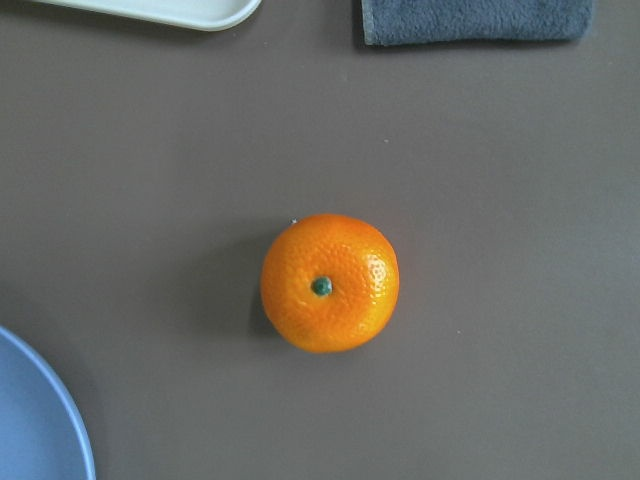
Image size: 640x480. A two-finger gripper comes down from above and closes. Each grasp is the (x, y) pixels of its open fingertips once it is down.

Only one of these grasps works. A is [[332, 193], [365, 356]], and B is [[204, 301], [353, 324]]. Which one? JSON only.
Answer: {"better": "A", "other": "finger_hits_object"}

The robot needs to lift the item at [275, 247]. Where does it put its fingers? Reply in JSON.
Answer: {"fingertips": [[267, 227], [396, 334]]}

